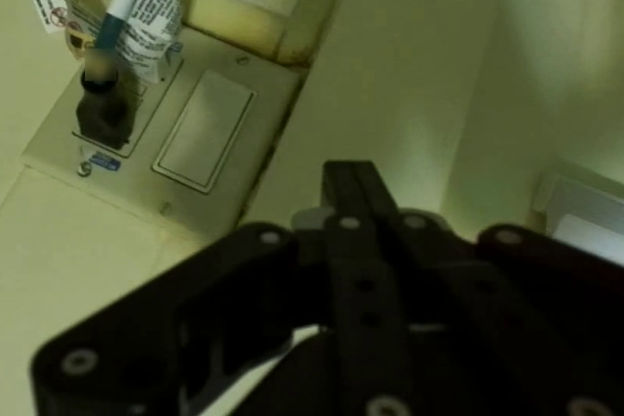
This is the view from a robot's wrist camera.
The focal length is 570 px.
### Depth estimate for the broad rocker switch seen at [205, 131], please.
30.0 cm.

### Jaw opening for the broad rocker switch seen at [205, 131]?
3.2 cm.

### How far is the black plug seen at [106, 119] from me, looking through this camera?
26.8 cm.

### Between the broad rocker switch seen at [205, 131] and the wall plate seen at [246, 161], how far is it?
2.7 cm.

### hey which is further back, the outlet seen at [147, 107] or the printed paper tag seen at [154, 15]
The outlet.

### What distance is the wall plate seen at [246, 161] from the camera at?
29.6 cm.

